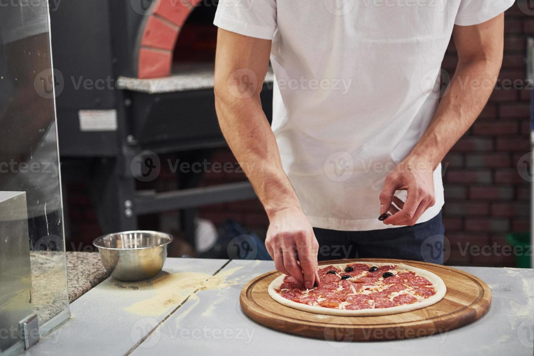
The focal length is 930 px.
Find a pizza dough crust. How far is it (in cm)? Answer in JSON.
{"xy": [365, 312], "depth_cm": 162.8}
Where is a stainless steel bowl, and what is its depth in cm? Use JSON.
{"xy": [133, 253], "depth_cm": 186.5}
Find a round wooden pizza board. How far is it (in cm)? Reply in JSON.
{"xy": [382, 326], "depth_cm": 157.4}
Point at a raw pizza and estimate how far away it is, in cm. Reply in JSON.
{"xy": [361, 289], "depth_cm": 177.0}
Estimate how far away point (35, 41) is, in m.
1.639
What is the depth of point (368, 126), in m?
1.916
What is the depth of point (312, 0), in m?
1.840
